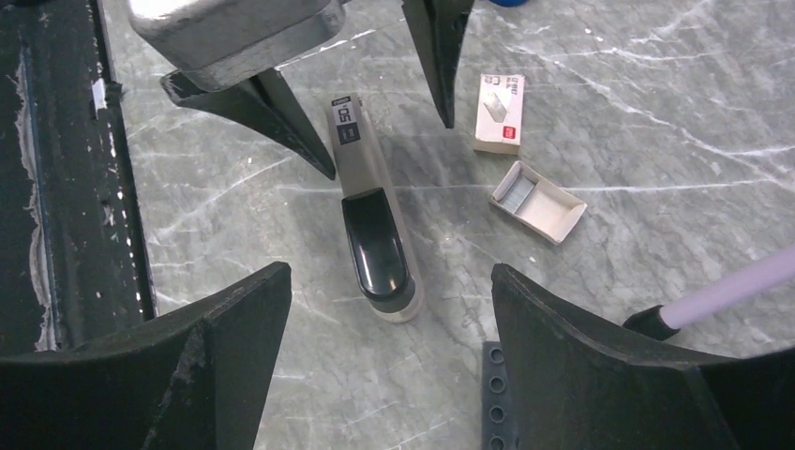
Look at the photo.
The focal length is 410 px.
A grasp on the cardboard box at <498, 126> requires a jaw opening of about 2.9 cm.
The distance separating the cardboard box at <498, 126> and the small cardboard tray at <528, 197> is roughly 5.1 cm.
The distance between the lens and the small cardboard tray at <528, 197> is 27.0 cm.
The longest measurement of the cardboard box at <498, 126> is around 5.4 cm.
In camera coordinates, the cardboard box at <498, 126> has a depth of 27.0 cm.
